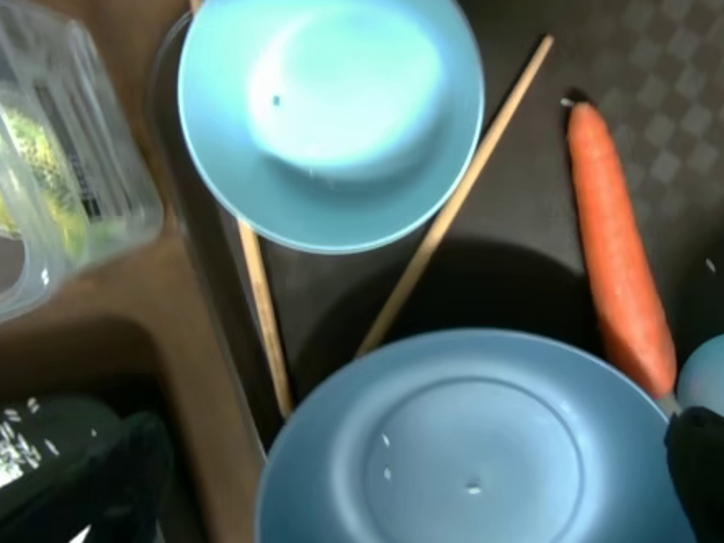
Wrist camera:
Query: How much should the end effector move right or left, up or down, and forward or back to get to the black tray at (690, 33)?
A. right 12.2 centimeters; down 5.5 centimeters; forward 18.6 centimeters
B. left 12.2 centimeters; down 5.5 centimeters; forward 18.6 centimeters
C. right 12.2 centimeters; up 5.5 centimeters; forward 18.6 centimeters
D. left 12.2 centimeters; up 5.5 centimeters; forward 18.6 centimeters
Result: C
